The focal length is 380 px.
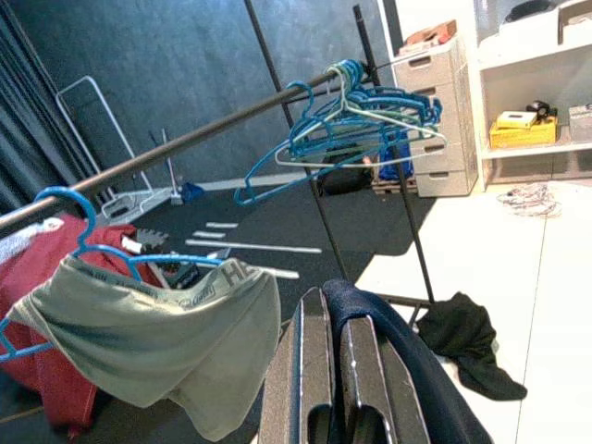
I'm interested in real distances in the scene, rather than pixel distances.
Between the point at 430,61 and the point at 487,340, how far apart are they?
4.142 ft

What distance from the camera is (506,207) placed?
1758mm

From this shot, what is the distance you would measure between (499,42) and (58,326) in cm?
192.4

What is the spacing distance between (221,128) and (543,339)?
1124mm

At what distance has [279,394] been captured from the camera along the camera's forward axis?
0.232 ft

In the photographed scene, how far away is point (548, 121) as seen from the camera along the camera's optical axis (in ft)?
5.560

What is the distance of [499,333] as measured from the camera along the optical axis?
116.3cm

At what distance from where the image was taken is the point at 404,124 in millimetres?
749

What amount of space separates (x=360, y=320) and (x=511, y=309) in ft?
4.480

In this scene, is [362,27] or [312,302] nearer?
[312,302]

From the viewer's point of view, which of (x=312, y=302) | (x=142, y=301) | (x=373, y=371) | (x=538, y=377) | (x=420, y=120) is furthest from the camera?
(x=538, y=377)

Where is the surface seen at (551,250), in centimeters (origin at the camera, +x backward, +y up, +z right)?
(-142.0, -11.1, 96.5)

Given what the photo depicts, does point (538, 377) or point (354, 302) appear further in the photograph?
point (538, 377)

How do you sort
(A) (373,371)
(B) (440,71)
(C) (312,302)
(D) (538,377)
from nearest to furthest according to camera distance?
(A) (373,371) < (C) (312,302) < (D) (538,377) < (B) (440,71)

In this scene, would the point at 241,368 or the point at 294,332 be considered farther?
the point at 241,368

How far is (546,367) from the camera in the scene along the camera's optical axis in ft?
3.352

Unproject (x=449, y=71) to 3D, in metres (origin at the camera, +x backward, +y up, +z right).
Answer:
(-1.699, 0.686, 0.684)

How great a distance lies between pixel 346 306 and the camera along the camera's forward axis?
87 mm

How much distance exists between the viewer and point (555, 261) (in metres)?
1.365

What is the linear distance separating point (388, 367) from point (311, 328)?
0.018m

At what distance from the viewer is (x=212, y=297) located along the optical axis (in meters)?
0.388

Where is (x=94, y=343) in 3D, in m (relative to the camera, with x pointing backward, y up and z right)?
(-0.372, -0.123, -0.206)

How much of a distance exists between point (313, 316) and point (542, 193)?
1997 millimetres
